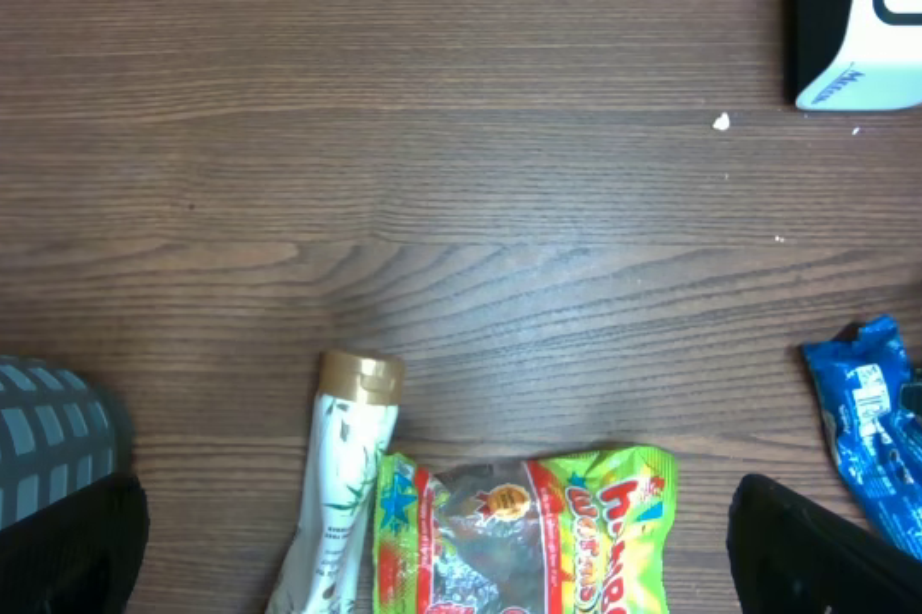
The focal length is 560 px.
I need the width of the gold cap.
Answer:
2.8 cm.
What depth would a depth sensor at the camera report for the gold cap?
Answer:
30.3 cm.
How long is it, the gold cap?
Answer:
4.5 cm.
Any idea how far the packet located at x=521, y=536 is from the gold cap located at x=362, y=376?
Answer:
12.5 cm.
